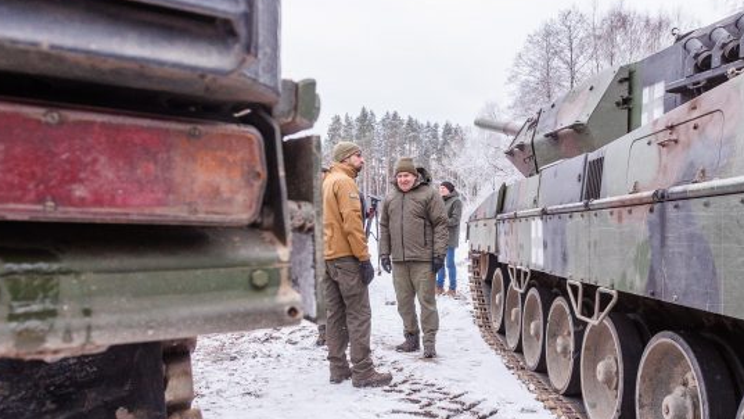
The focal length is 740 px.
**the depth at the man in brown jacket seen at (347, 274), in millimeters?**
Roughly 4686 mm.

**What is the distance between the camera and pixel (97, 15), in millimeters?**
1048 mm from the camera.

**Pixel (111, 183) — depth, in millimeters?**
1065 mm or so.

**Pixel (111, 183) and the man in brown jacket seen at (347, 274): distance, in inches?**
Somewhere around 143.5 in.

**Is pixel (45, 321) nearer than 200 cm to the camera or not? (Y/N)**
Y

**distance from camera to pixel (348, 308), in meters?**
Around 4.709 m.

